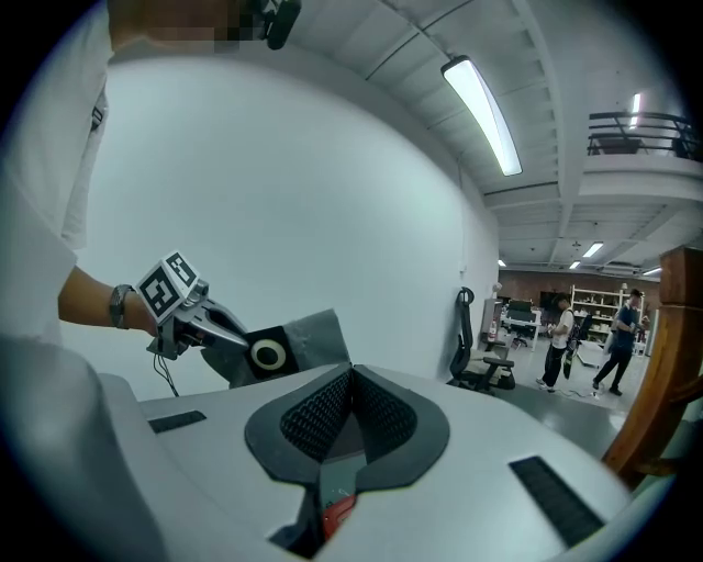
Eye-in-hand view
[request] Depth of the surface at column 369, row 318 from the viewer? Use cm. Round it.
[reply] 85 cm.
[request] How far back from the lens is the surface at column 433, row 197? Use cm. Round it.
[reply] It's about 111 cm away.
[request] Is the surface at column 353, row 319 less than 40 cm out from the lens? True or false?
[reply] false
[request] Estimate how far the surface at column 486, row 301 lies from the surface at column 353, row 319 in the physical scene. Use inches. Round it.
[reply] Looks like 90 in.
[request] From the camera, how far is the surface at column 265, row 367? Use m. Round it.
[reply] Maybe 0.25 m.
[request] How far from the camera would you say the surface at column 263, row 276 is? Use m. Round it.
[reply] That's 0.56 m.
